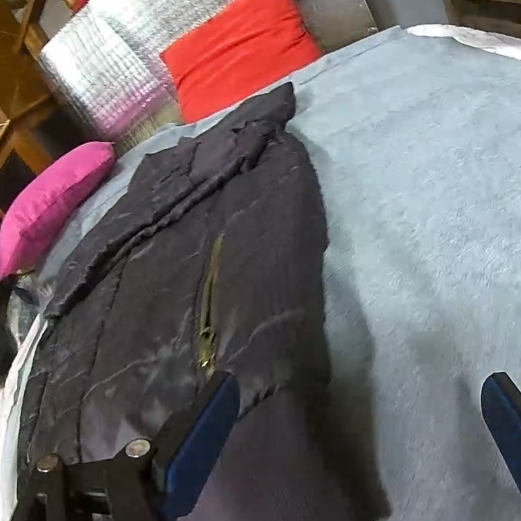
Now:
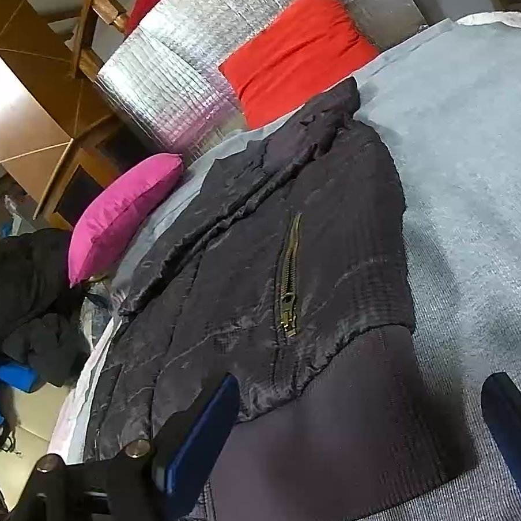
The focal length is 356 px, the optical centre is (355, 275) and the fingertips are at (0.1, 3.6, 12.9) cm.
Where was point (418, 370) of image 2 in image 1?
[333, 424]
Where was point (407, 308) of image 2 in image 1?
[323, 363]
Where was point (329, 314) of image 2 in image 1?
[246, 362]
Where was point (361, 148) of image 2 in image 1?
[288, 170]
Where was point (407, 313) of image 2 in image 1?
[322, 369]
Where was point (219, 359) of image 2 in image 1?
[140, 392]
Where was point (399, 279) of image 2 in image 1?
[316, 332]
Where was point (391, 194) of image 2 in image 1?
[313, 229]
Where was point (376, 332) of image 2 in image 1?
[291, 390]
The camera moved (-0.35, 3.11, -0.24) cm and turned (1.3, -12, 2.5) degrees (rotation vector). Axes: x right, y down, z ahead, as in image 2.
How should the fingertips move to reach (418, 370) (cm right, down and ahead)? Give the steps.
Match in image 1: (333, 424)
Lens distortion: too large to triangulate
Depth ≈ 15.3 cm
Right of the camera ≈ 2.8 cm
Down from the camera ≈ 4.3 cm
Offset = (right, down, depth) - fingertips = (2.8, 4.3, 15.3) - (0.1, 3.6, 12.9) = (2.7, 0.7, 2.4) cm
Is that point where the fingertips would close? no
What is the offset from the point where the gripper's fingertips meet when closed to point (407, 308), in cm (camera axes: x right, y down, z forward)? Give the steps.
Match in image 1: (323, 363)
Lens distortion: small
With the camera's turn undone = (323, 363) rotated by (-1.3, 12, -2.5) degrees = (402, 372)
Parallax in y = 372 - 308 = 64 px
Pixels from centre = 372 - 275 = 97 px
Depth = (focal length × move down - pixels from centre × move ahead) / parallax = (356 × 3.11 - 97 × (-0.24)) / 64 = (1107.16 - (-23.28)) / 64 = 1130.44 / 64 = 17.7 cm
Right of the camera = (x - centre x) × depth / focal length = (407 - 355) × 17.7 / 356 = 2.6 cm
Down from the camera = (y - centre y) × depth / focal length = (308 - 275) × 17.7 / 356 = 1.6 cm
Offset = (right, down, depth) - fingertips = (2.6, 1.6, 17.7) - (0.1, 3.6, 12.9) = (2.5, -2.0, 4.8) cm
Is that point where the fingertips would close? no
